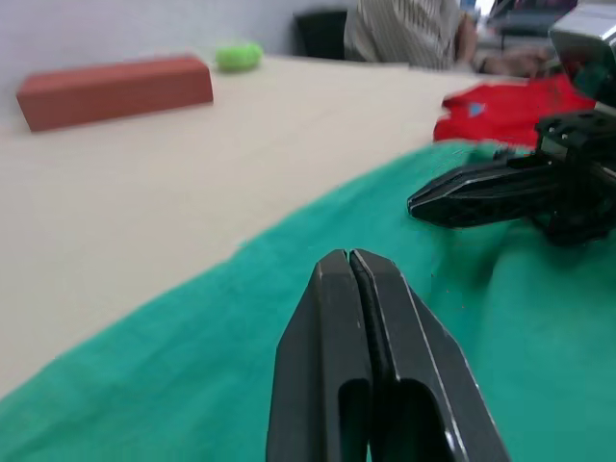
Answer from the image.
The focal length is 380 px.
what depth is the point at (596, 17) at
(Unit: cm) 17 cm
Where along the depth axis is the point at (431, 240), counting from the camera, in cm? 19 cm
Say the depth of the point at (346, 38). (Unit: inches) 38 in
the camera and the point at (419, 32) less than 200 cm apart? yes
